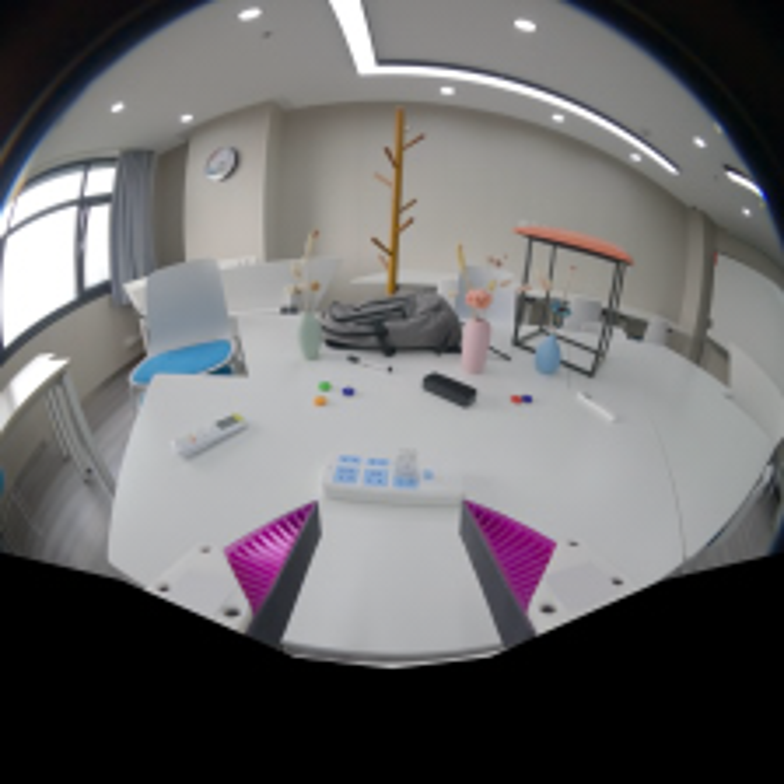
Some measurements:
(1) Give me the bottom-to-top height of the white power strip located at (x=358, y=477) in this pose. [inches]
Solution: 2.2
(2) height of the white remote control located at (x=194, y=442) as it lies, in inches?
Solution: 1.2
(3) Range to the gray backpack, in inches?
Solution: 37.6
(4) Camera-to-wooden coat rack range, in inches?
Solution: 55.2
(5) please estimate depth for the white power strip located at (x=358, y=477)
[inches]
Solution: 17.7
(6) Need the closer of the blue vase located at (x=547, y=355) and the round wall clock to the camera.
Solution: blue vase
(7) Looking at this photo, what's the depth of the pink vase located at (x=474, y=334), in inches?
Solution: 32.3
